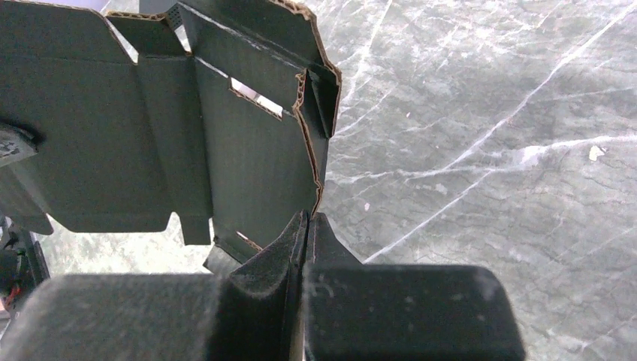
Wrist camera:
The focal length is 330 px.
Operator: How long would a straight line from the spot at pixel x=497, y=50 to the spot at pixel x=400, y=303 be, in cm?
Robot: 24.6
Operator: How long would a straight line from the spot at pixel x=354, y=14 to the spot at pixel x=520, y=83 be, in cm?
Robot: 15.8
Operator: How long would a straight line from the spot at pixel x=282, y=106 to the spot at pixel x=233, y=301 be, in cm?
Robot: 10.4
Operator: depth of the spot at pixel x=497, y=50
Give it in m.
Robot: 0.225
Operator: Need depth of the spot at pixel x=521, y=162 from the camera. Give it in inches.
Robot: 7.9
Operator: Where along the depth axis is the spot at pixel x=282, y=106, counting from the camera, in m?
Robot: 0.131
